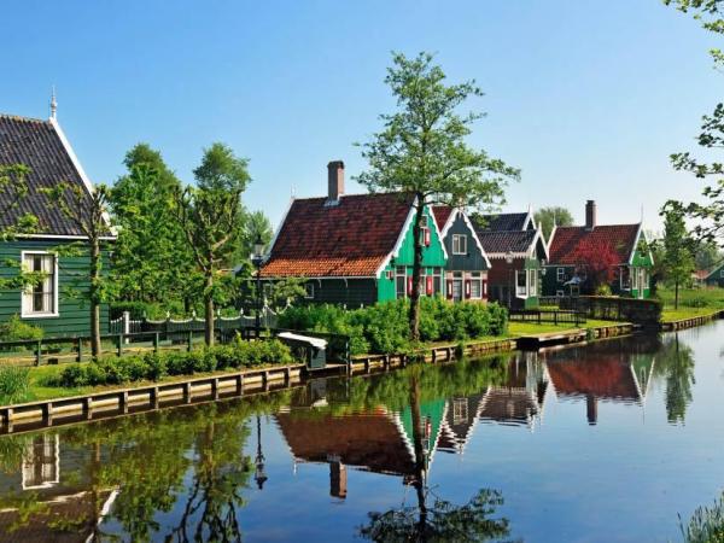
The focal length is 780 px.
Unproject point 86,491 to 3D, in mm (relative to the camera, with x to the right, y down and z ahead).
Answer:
(-5176, 4134, 14555)

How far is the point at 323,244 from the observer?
48.1 m

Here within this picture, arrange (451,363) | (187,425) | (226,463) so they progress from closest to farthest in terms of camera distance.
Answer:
(226,463) → (187,425) → (451,363)

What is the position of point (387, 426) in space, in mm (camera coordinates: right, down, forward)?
(705, 4212, 21062)

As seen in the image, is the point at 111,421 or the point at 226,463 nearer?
the point at 226,463

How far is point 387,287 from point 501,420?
22.6 metres

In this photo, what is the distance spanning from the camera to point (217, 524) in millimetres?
12930

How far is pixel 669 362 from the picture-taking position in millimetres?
37188

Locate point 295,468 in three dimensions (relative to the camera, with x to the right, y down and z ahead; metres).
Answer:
(-1.43, 4.22, 16.59)

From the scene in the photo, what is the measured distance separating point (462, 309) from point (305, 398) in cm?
1763

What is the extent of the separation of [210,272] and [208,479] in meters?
13.6

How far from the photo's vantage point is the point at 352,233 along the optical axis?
47469 millimetres

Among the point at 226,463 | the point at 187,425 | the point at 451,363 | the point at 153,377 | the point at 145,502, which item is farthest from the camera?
the point at 451,363

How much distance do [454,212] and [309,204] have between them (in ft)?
31.6

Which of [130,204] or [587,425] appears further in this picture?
[130,204]

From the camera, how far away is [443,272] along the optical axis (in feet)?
165

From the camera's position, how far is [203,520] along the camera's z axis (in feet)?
43.0

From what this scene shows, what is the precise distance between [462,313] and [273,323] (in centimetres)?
1069

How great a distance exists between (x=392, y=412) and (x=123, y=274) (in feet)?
35.0

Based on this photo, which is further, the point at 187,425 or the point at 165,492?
the point at 187,425

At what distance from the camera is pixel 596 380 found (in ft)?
101

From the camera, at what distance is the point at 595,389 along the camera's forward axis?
28.8 m

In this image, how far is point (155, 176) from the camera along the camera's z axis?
4378 cm
